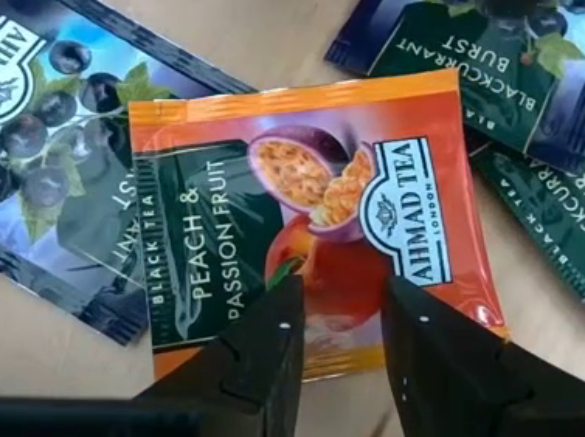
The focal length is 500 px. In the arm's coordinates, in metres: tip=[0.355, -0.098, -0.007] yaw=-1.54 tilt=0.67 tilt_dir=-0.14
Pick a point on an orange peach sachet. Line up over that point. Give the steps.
Orange peach sachet: at (308, 223)
Spot straight below the gripper: (327, 302)
Offset right in the image ≈ -0.007 m
Offset up in the image ≈ 0.014 m
Image right, in the arm's axes = (cos(yaw), sin(yaw)) = (cos(-1.54), sin(-1.54)) = (0.031, -1.000)
Image up, in the arm's axes = (-sin(yaw), cos(yaw)) = (1.000, 0.031)
Move = offset right × image right + offset up × image up = -0.007 × (0.031, -1.000) + 0.014 × (1.000, 0.031) = (0.014, 0.007) m
Goal = tip + move = (0.355, -0.098) + (0.014, 0.007) = (0.369, -0.091) m
Length of the move = √(0.014² + 0.007²) = 0.016 m
Lined up to begin with (within 0.02 m)? 0.016 < 0.02, so yes
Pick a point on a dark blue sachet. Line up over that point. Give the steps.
Dark blue sachet: at (28, 146)
Spot straight below the gripper: (327, 302)
Offset right in the image ≈ -0.066 m
Offset up in the image ≈ 0.032 m
Image right, in the arm's axes = (cos(yaw), sin(yaw)) = (cos(-1.54), sin(-1.54)) = (0.031, -1.000)
Image up, in the arm's axes = (-sin(yaw), cos(yaw)) = (1.000, 0.031)
Move = offset right × image right + offset up × image up = -0.066 × (0.031, -1.000) + 0.032 × (1.000, 0.031) = (0.030, 0.067) m
Goal = tip + move = (0.355, -0.098) + (0.030, 0.067) = (0.385, -0.031) m
Length of the move = √(0.030² + 0.067²) = 0.073 m
Lined up to begin with (within 0.02 m)? 0.073 ≥ 0.02, so no
